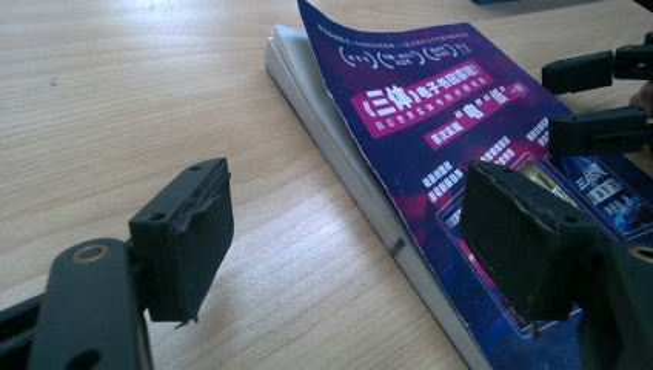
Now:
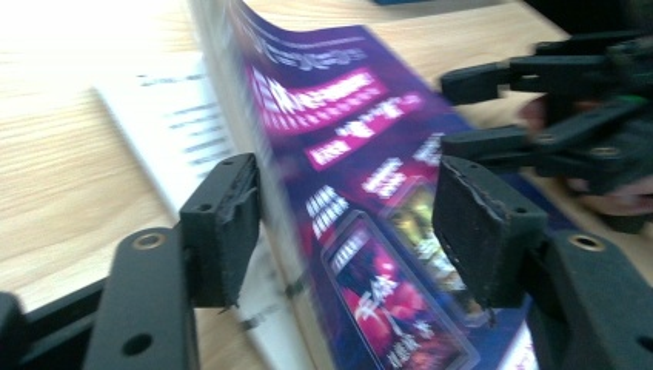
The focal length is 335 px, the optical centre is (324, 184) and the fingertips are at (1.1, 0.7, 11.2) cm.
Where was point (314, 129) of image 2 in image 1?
[430, 114]
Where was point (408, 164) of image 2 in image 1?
[516, 142]
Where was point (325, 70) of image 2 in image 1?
[439, 61]
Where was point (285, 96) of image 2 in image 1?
[403, 94]
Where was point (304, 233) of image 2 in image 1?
[418, 200]
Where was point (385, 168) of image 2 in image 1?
[497, 145]
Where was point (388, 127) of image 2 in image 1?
[497, 110]
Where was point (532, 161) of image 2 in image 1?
[650, 140]
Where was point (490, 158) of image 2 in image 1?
[606, 136]
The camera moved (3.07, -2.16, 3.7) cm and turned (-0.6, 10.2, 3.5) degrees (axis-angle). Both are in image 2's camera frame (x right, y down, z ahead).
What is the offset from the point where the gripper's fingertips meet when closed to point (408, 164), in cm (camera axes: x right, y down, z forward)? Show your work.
Match in image 1: (516, 142)
Lens distortion: small
With the camera's turn undone = (516, 142) rotated by (0.6, -10.2, -3.5) degrees = (441, 133)
Shift in x = 441 - 408 = 33 px
Pixels from centre = 441 - 324 = 117 px
Depth = (focal length · move right - pixels from centre · move ahead) / shift = (335 · 3.07 - 117 · 3.7) / 33 = (1028.45 - 432.9) / 33 = 595.55 / 33 = 18.0 cm
Right of the camera = (x - centre x) · depth / focal length = (408 - 324) · 18.0 / 335 = 4.5 cm
Down from the camera = (y - centre y) · depth / focal length = (164 - 184) · 18.0 / 335 = -1.1 cm
Offset = (right, down, depth) - fingertips = (4.5, -1.1, 18.0) - (1.1, 0.7, 11.2) = (3.4, -1.8, 6.8) cm
Is that point where the fingertips would close? no
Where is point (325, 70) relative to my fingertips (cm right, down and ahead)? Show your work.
Match in image 1: (439, 61)
Lens distortion: small
With the camera's turn undone = (439, 61) rotated by (0.6, -10.2, -3.5) degrees = (368, 57)
Shift in x = 368 - 325 = 43 px
Pixels from centre = 368 - 324 = 44 px
Depth = (focal length · move right - pixels from centre · move ahead) / shift = (335 · 3.07 - 44 · 3.7) / 43 = (1028.45 - 162.8) / 43 = 865.65 / 43 = 20.1 cm
Right of the camera = (x - centre x) · depth / focal length = (325 - 324) · 20.1 / 335 = 0.1 cm
Down from the camera = (y - centre y) · depth / focal length = (70 - 184) · 20.1 / 335 = -6.8 cm
Offset = (right, down, depth) - fingertips = (0.1, -6.8, 20.1) - (1.1, 0.7, 11.2) = (-1.0, -7.5, 8.9) cm
Is that point where the fingertips would close? no
